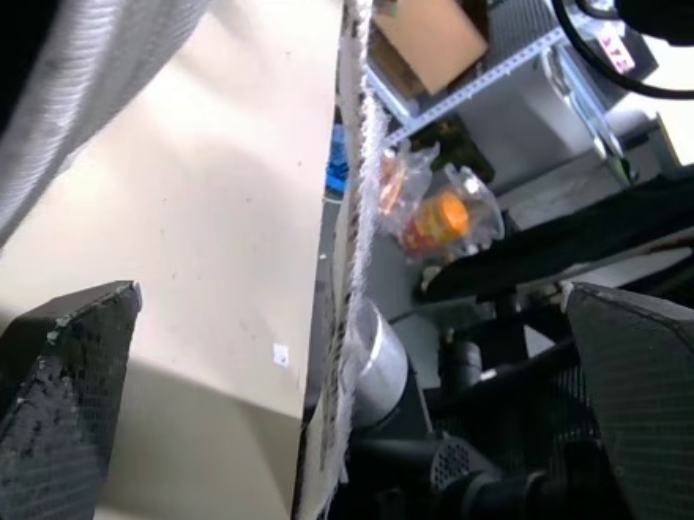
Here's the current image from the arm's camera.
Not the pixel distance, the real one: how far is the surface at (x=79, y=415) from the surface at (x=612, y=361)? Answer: 73 mm.
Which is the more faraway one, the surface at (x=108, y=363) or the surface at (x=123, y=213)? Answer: The surface at (x=123, y=213).
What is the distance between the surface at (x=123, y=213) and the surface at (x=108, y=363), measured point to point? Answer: 67 mm.
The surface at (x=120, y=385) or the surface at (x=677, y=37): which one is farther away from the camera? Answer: The surface at (x=677, y=37).
